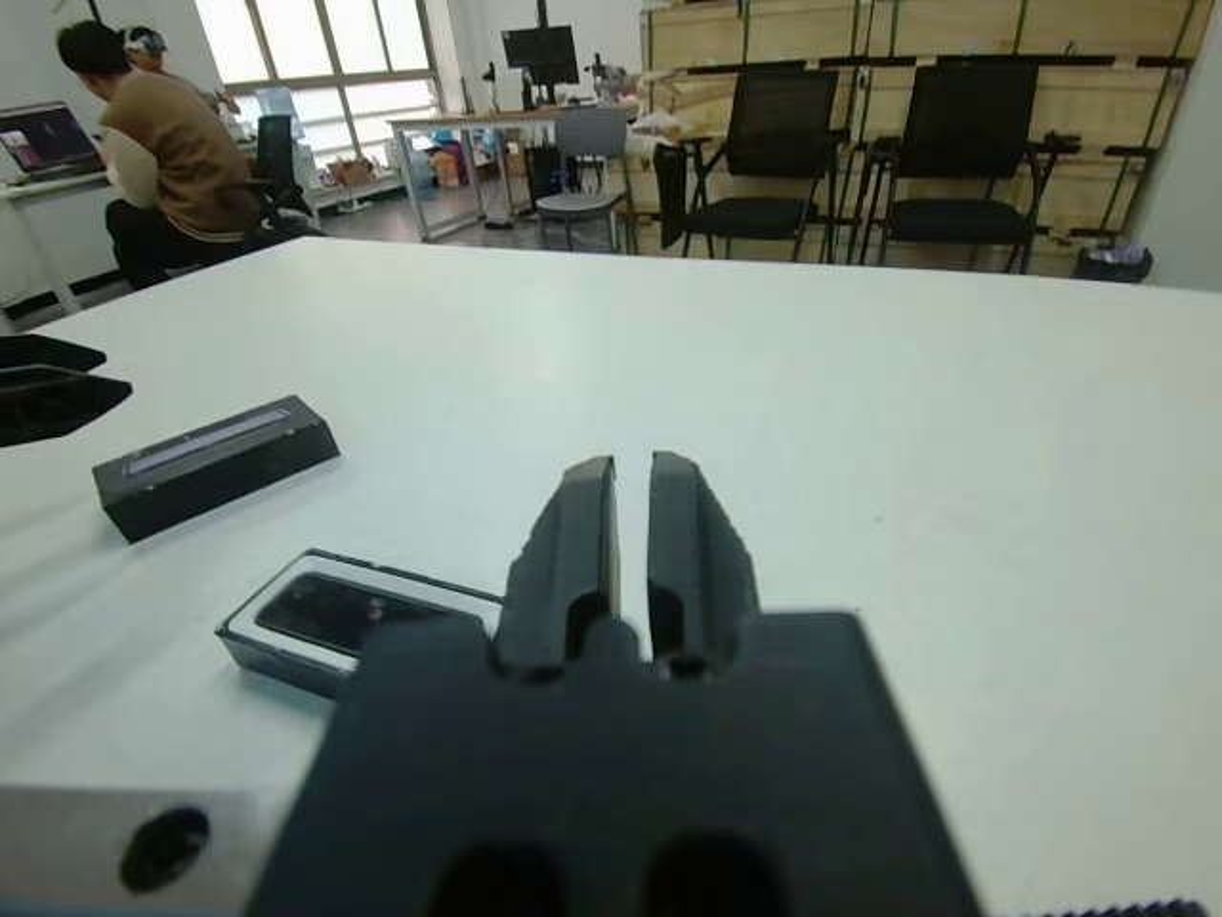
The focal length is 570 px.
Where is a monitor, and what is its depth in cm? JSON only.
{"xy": [44, 138], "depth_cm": 194.0}
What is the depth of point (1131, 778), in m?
0.174
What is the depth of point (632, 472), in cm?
32.5
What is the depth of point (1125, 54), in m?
1.922
